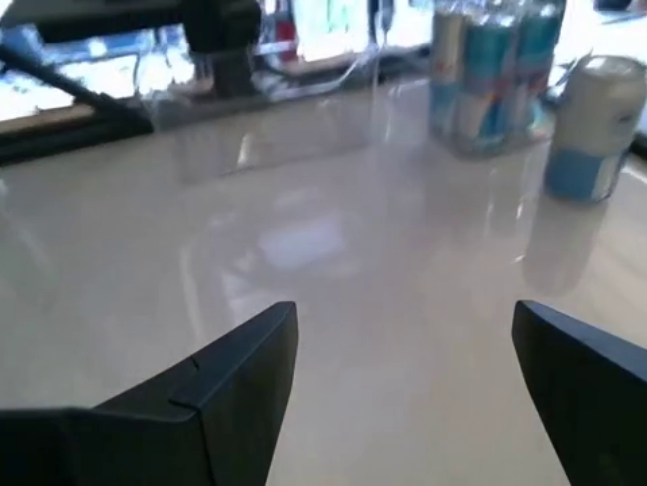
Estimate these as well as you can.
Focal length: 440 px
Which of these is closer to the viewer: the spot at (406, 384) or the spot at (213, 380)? The nearer one is the spot at (213, 380).
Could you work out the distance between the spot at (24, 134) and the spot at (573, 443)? roughly 70.0 centimetres
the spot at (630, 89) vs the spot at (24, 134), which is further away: My answer is the spot at (24, 134).
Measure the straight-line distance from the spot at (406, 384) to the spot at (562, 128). They're about 26.3 centimetres apart.
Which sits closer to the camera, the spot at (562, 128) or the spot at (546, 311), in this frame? Should be the spot at (546, 311).
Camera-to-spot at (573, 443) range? Roughly 7.7 centimetres.
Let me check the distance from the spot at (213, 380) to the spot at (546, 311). I get 7.0 centimetres.
